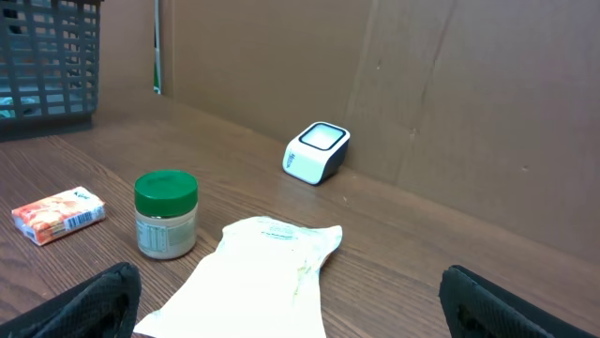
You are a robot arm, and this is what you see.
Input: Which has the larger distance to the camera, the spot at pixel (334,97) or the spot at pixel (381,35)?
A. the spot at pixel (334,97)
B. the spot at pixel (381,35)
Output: A
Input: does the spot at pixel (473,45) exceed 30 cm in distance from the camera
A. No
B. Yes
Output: B
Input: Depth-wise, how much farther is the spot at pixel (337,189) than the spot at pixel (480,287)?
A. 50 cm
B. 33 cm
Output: A
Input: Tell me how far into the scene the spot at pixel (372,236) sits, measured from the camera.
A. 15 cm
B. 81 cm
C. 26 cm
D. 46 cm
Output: D
